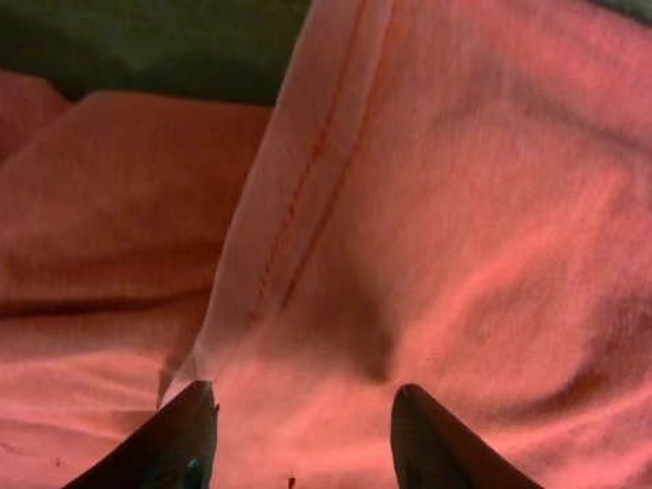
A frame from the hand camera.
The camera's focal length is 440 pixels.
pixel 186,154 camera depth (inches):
4.4
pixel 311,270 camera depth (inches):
4.4
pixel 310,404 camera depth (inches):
4.8
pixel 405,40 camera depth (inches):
3.8
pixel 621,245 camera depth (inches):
4.4
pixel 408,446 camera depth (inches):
3.3
